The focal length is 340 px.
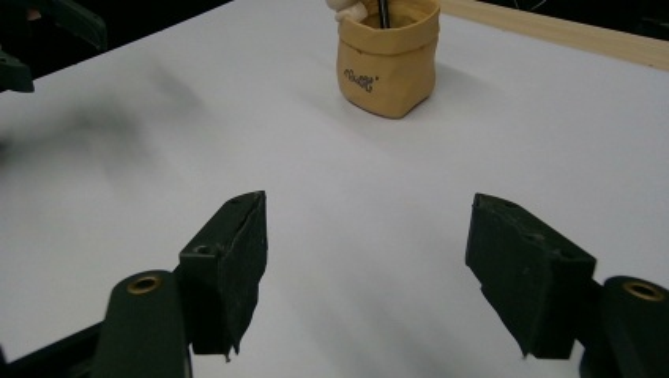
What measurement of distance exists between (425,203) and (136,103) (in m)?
0.34

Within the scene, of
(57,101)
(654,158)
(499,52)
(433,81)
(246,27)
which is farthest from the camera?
(246,27)

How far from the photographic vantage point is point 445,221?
215 millimetres

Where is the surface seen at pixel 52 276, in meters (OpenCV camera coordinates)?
(-0.195, 0.061, 0.236)

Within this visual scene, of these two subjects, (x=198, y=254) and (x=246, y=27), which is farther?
(x=246, y=27)

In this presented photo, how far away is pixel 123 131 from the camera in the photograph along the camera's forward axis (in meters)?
0.34

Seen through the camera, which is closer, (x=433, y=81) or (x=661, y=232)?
(x=661, y=232)

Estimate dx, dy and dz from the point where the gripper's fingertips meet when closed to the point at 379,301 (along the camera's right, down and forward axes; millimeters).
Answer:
(16, 55, 75)

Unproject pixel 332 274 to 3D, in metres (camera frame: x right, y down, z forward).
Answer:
(-0.001, 0.051, 0.203)

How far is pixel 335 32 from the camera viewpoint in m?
0.42

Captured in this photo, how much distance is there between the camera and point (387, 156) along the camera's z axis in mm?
261

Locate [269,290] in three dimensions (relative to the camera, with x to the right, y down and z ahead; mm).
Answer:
(-38, 60, 203)

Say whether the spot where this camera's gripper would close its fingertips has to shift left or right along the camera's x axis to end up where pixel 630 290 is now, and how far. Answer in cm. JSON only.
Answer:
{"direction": "right", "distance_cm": 4.7}

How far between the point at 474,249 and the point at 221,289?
6.6 centimetres

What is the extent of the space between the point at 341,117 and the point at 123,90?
28.1 cm

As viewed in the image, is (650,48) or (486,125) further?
(650,48)

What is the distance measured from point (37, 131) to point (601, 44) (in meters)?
0.61

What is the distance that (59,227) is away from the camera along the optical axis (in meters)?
0.27

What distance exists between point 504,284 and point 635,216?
180mm

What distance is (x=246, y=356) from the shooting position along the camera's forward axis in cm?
18.0

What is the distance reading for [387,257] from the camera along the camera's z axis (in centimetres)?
20.5

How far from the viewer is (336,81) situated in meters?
0.34

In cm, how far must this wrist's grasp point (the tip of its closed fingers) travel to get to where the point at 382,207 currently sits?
12.0

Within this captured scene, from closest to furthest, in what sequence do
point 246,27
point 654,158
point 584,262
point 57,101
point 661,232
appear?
1. point 584,262
2. point 661,232
3. point 654,158
4. point 57,101
5. point 246,27

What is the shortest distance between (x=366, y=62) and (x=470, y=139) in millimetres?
99

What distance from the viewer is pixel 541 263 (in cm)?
6.8

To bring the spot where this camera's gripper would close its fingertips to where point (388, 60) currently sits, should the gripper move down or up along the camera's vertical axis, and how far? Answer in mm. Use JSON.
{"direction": "up", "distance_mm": 101}
